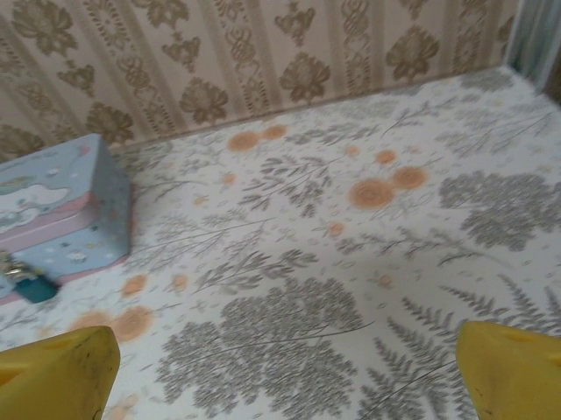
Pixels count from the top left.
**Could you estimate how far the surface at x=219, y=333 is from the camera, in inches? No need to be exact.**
About 10 inches

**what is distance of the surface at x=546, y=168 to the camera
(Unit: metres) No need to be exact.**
About 0.30 metres

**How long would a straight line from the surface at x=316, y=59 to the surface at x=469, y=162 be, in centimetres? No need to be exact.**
About 23 centimetres

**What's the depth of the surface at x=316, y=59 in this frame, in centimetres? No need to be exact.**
About 44 centimetres

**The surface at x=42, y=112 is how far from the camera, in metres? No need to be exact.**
About 0.46 metres

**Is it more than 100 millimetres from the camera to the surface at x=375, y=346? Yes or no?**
Yes

